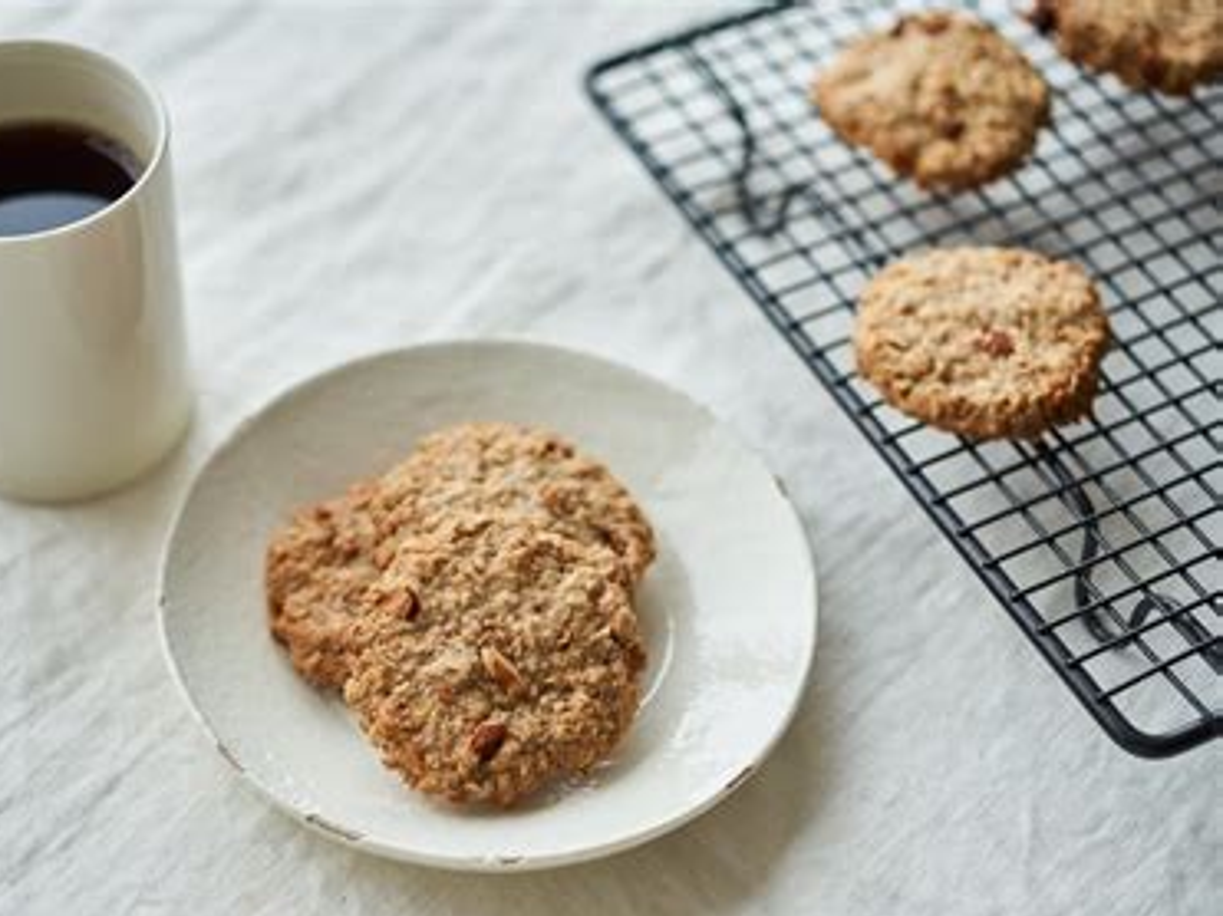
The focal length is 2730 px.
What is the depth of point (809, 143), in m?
0.847
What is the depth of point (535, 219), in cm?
83.6
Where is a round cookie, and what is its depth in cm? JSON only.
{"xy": [496, 660], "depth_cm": 67.5}
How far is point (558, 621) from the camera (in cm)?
68.3
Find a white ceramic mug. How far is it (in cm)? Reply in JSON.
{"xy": [28, 301], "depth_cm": 70.3}
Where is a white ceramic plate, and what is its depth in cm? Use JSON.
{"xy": [680, 607], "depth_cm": 72.5}
